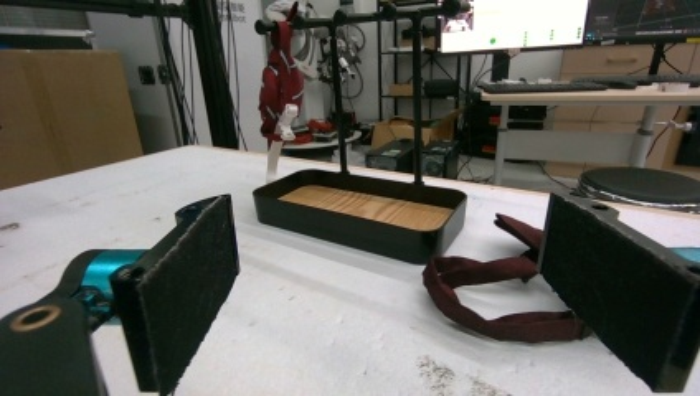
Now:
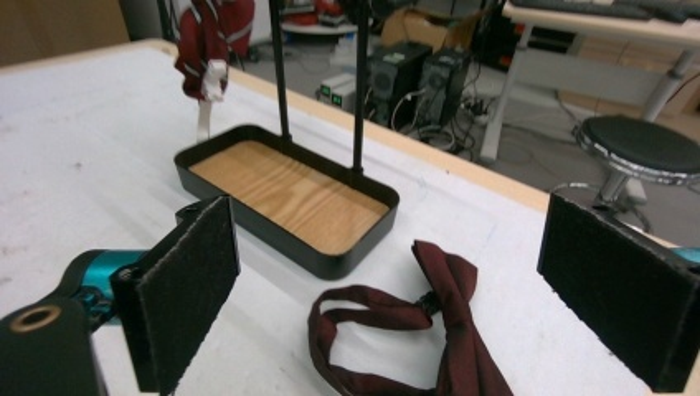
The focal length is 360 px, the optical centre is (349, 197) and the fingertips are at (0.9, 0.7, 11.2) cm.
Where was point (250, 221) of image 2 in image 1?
[337, 227]
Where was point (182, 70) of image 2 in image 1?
[264, 111]
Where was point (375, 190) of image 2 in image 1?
[440, 194]
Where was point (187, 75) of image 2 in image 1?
[267, 116]
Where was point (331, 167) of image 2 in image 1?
[393, 187]
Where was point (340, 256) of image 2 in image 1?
[436, 231]
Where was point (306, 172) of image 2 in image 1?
[369, 198]
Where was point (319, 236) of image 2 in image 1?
[409, 224]
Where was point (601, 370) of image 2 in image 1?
out of view
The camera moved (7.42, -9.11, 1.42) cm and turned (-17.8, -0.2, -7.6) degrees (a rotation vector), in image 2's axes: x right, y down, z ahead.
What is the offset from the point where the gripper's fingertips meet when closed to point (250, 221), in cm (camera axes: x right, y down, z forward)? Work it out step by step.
In image 1: (337, 227)
Lens distortion: small
With the camera's turn undone = (337, 227) rotated by (17.8, 0.2, 7.6) degrees = (342, 112)
Shift in y = 112 − 221 = -109 px
Pixels from centre = 112 − 197 = -85 px
Depth = (focal length × move down − pixels from centre × move ahead) / shift = (360 × (-9.11) − (-85) × 1.42) / (-109) = (-3279.6 − (-120.7)) / (-109) = -3158.9 / (-109) = 29.0 cm
Right of the camera = (x − centre x) × depth / focal length = (250 − 349) × 29.0 / 360 = -8.0 cm
Down from the camera = (y − centre y) × depth / focal length = (221 − 197) × 29.0 / 360 = 1.9 cm
From the fingertips = (right, down, depth) − fingertips = (-8.0, 1.9, 29.0) − (0.9, 0.7, 11.2) = (-8.9, 1.2, 17.8) cm
Between the fingers? no
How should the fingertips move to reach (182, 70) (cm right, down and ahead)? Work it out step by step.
In image 1: (264, 111)
Lens distortion: small
With the camera's turn undone = (264, 111) rotated by (17.8, 0.2, 7.6) degrees = (275, -34)
Shift in y = -34 − 70 = -104 px
Pixels from centre = -34 − 197 = -231 px
Depth = (focal length × move down − pixels from centre × move ahead) / shift = (360 × (-9.11) − (-231) × 1.42) / (-104) = (-3279.6 − (-328.02)) / (-104) = -2951.58 / (-104) = 28.4 cm
Right of the camera = (x − centre x) × depth / focal length = (182 − 349) × 28.4 / 360 = -13.2 cm
Down from the camera = (y − centre y) × depth / focal length = (70 − 197) × 28.4 / 360 = -10.0 cm
From the fingertips = (right, down, depth) − fingertips = (-13.2, -10.0, 28.4) − (0.9, 0.7, 11.2) = (-14.1, -10.7, 17.2) cm
Between the fingers? no
